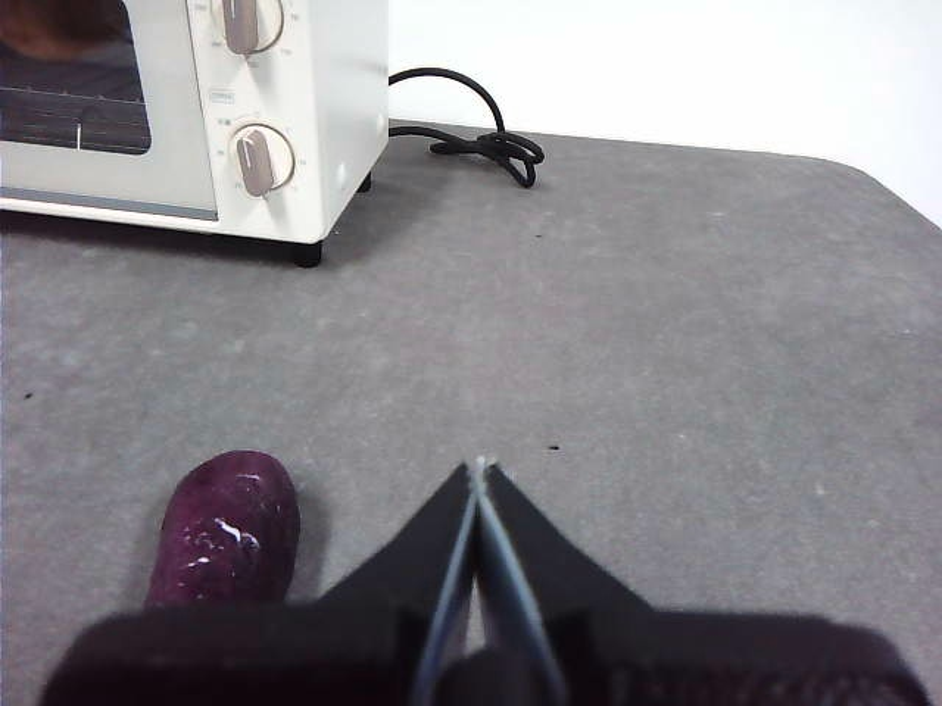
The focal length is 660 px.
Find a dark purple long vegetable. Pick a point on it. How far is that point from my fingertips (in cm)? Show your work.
Where the fingertips would meet: pixel (482, 478), depth: about 13.4 cm
Dark purple long vegetable: pixel (230, 528), depth: about 20.9 cm
Forward = object depth - fingertip depth = 20.9 - 13.4 = 7.5 cm
Right of the fingertips: about -7.9 cm
Down from the fingertips: about 3.0 cm
Distance = sqrt(forward^2 + right^2 + down^2) = sqrt(7.5^2 + (-7.9)^2 + 3.0^2) = 11.3 cm
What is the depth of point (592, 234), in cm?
53.2
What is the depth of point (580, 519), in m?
0.282
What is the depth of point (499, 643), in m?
0.104
